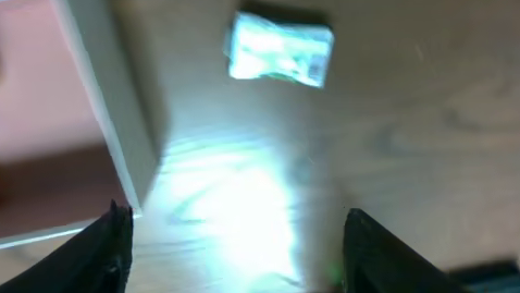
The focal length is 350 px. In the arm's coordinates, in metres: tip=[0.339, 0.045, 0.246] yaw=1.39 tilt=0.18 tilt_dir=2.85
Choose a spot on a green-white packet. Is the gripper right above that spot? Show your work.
Green-white packet: at (281, 50)
Going straight down, the gripper lands at: (233, 76)
Offset right in the image ≈ 0.042 m
Offset up in the image ≈ 0.028 m
Image right, in the arm's axes = (cos(yaw), sin(yaw)) = (cos(1.39), sin(1.39)) = (0.180, 0.984)
Image up, in the arm's axes = (-sin(yaw), cos(yaw)) = (-0.984, 0.180)
Move = offset right × image right + offset up × image up = 0.042 × (0.180, 0.984) + 0.028 × (-0.984, 0.180) = (-0.020, 0.046) m
Target = tip + move = (0.339, 0.045) + (-0.020, 0.046) = (0.319, 0.091) m
Length of the move = √((-0.020)² + 0.046²) = 0.050 m
Lined up (within 0.02 m)? 0.050 ≥ 0.02, so no
